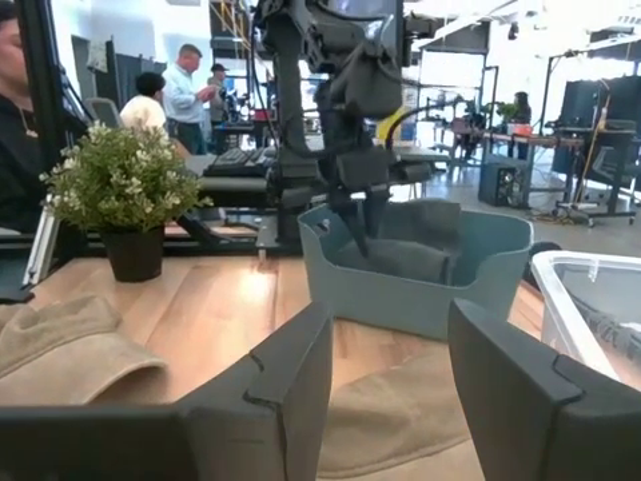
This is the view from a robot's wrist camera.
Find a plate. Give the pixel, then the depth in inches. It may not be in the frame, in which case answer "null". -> null
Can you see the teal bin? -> Yes.
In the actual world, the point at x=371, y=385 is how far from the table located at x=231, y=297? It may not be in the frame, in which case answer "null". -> Somewhere around 12.9 inches.
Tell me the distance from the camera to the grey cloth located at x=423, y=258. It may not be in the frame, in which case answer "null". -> Maybe 19.8 inches.
